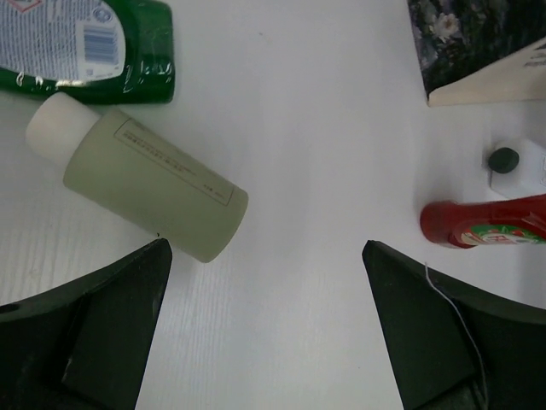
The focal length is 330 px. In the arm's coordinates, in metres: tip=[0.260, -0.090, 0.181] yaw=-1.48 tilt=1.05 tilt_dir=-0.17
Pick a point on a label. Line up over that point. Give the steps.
Label: pixel (60, 40)
Where the gripper would land: (210, 250)
Gap right in the picture ≈ -0.111 m
Gap up in the picture ≈ 0.147 m
Picture right, in the arm's axes = (cos(yaw), sin(yaw)) = (cos(-1.48), sin(-1.48)) = (0.091, -0.996)
Picture up, in the arm's axes = (-sin(yaw), cos(yaw)) = (0.996, 0.091)
Move = gap right · picture right + gap up · picture up = -0.111 · (0.091, -0.996) + 0.147 · (0.996, 0.091) = (0.136, 0.124) m
Goal = tip + move = (0.260, -0.090) + (0.136, 0.124) = (0.396, 0.034) m
Distance to move = √(0.136² + 0.124²) = 0.184 m
Lined up before moving (within 0.02 m)? 0.184 ≥ 0.02, so no
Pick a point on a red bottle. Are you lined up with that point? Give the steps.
Red bottle: pixel (516, 221)
Where the gripper would land: (210, 250)
Gap right in the picture ≈ 0.291 m
Gap up in the picture ≈ 0.032 m
Picture right, in the arm's axes = (cos(yaw), sin(yaw)) = (cos(-1.48), sin(-1.48)) = (0.091, -0.996)
Picture up, in the arm's axes = (-sin(yaw), cos(yaw)) = (0.996, 0.091)
Move = gap right · picture right + gap up · picture up = 0.291 · (0.091, -0.996) + 0.032 · (0.996, 0.091) = (0.058, -0.287) m
Goal = tip + move = (0.260, -0.090) + (0.058, -0.287) = (0.318, -0.377) m
Distance to move = √(0.058² + (-0.287)²) = 0.293 m
Lined up (within 0.02 m)? 0.293 ≥ 0.02, so no
